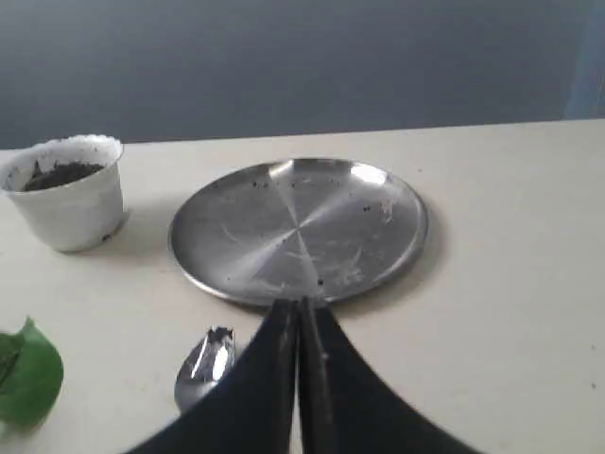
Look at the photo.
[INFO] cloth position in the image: No cloth visible
[INFO] the green leaf located at (x=26, y=375) separation from fingertips: 30.7 cm
